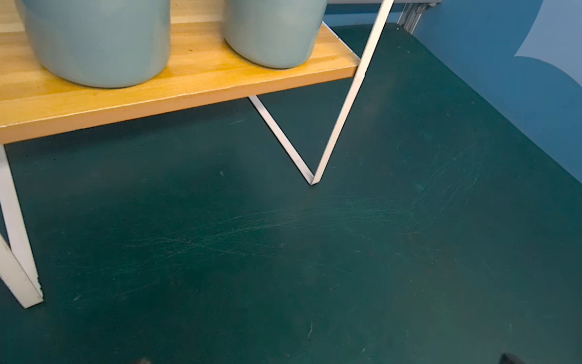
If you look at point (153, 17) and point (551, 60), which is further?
point (551, 60)

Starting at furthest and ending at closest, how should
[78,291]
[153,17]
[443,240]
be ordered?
[443,240], [78,291], [153,17]

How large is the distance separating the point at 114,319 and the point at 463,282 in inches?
13.53

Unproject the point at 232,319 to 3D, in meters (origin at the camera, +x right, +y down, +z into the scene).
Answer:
(-0.047, 0.108, 0.303)

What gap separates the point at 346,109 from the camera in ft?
1.08

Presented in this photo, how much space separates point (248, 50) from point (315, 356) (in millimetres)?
239

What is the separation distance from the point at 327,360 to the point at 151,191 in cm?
22.2

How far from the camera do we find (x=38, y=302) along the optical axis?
0.28 metres

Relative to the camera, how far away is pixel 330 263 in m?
0.35

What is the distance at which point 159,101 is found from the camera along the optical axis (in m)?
0.22

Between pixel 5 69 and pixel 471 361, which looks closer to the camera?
pixel 5 69

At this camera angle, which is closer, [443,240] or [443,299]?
[443,299]

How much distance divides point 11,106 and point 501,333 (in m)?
0.44

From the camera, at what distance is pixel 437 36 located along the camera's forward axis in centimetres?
76.9

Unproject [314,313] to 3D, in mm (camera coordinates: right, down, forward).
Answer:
(24, 113, 321)

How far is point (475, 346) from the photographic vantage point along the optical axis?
1.098 ft

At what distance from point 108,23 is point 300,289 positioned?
24.9 centimetres

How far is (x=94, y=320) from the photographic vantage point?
28.2cm

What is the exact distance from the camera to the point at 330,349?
0.31 metres

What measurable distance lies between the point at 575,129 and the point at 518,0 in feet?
0.84

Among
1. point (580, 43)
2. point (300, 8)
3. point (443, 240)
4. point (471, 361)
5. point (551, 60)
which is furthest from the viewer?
point (551, 60)

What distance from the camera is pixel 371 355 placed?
0.31 meters

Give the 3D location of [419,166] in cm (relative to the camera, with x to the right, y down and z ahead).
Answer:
(18.4, -2.0, 47.0)
